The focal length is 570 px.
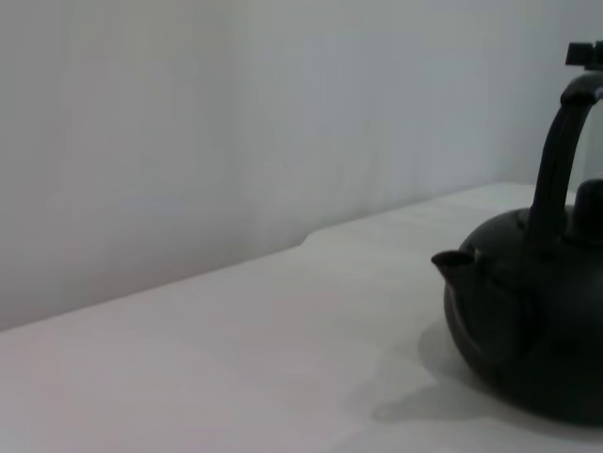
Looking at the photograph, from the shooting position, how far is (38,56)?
1.350 ft

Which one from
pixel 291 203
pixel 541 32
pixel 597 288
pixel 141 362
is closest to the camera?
pixel 597 288

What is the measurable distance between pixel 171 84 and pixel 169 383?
0.25 meters

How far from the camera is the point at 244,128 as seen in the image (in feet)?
1.84

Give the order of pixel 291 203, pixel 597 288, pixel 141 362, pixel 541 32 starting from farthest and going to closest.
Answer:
pixel 541 32
pixel 291 203
pixel 141 362
pixel 597 288

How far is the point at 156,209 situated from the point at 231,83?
0.447ft

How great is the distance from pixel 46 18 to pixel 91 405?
26.7cm

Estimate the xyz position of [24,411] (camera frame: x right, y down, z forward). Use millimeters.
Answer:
(-168, 113, 359)

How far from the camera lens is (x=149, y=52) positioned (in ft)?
1.54

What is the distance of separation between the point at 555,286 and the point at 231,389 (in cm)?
20.2

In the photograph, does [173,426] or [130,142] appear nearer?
[173,426]

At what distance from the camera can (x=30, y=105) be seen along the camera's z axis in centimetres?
41.9

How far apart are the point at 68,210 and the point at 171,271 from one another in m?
0.12

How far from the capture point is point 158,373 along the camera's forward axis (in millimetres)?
395

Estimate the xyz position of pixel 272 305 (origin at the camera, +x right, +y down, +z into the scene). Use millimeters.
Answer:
(-19, 65, 485)

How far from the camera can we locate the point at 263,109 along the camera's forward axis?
572 mm

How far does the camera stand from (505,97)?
87.4cm

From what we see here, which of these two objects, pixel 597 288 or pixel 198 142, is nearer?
pixel 597 288

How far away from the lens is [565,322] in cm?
29.8

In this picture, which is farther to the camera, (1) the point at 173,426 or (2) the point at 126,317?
(2) the point at 126,317

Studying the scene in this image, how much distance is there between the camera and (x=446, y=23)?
0.73m

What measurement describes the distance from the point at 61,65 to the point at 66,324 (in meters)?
0.20

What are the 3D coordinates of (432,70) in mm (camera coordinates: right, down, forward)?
(175, -202, 736)
